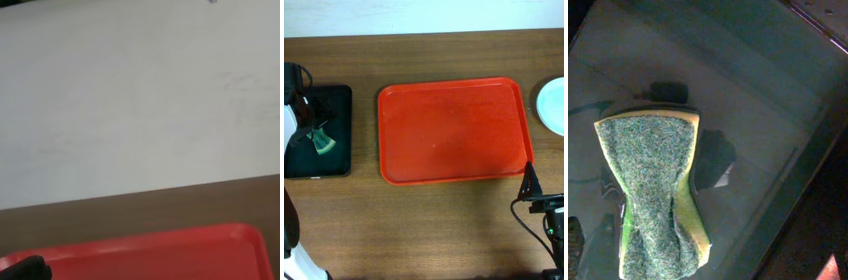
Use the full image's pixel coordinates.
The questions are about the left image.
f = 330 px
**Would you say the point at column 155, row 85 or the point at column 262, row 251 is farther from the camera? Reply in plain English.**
That would be the point at column 155, row 85.

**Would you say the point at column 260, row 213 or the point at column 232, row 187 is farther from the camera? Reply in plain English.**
That would be the point at column 232, row 187.

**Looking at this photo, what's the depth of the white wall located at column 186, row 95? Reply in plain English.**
23.3 inches, roughly.

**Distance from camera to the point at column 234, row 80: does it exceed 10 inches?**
Yes.

